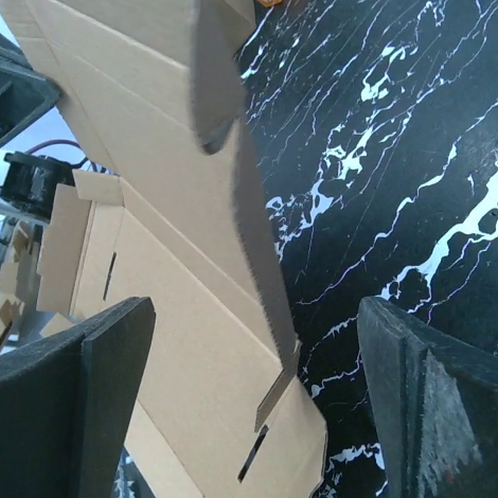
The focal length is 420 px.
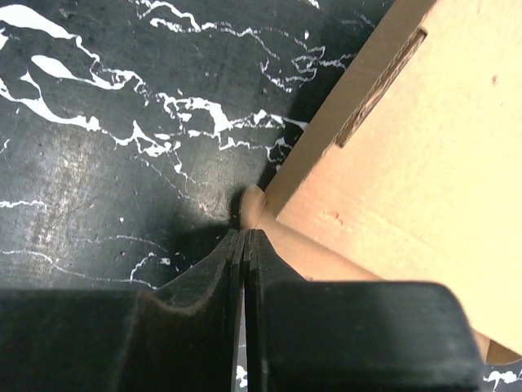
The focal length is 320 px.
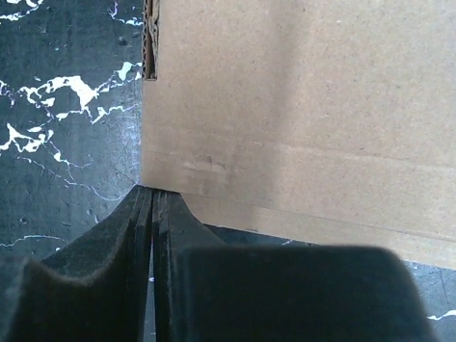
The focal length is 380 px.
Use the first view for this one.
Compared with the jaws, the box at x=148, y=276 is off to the left.
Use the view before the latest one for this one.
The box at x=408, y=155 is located 79mm from the end effector's fingertips.
